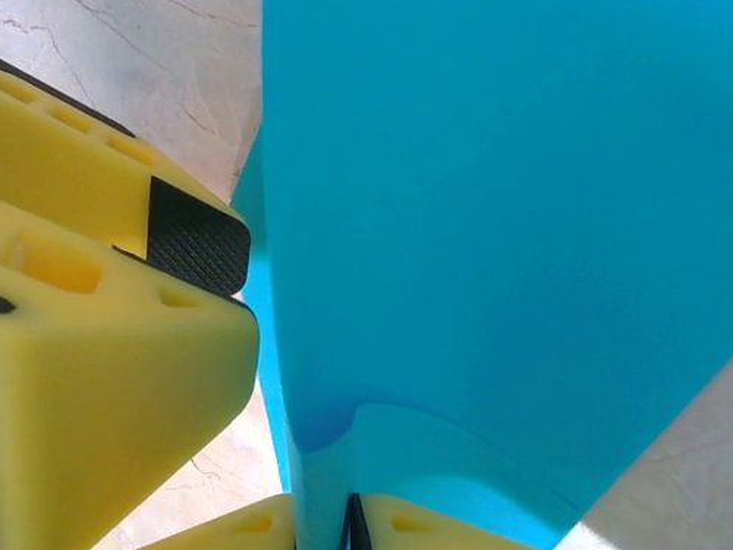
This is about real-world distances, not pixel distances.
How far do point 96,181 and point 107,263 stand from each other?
0.044 m

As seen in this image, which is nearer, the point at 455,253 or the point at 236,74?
the point at 455,253

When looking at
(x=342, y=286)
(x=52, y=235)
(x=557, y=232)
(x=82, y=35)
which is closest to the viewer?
(x=52, y=235)

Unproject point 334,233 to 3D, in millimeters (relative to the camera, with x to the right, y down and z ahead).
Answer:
(-6, -8, 117)

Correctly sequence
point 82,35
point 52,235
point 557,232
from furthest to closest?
point 82,35 → point 557,232 → point 52,235

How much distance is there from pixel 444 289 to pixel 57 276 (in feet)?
0.209

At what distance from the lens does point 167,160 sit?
118mm

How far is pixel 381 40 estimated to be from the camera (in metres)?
0.107

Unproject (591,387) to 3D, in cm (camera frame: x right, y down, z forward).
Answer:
(3.5, 1.8, 9.3)

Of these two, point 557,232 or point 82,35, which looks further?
point 82,35

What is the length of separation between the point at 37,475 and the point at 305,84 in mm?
89

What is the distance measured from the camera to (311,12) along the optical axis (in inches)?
4.51

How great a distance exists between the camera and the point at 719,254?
81 millimetres

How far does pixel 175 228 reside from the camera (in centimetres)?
10.9

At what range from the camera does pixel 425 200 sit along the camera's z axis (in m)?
0.105

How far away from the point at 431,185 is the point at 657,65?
0.037m

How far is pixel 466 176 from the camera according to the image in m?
0.100

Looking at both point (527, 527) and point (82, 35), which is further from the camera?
point (82, 35)

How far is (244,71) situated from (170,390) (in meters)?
0.085

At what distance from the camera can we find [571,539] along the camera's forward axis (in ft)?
0.324

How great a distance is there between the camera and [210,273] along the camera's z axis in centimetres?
11.5

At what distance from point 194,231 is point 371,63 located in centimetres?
4.6

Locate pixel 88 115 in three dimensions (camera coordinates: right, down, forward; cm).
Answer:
(-5.6, -3.2, 11.4)
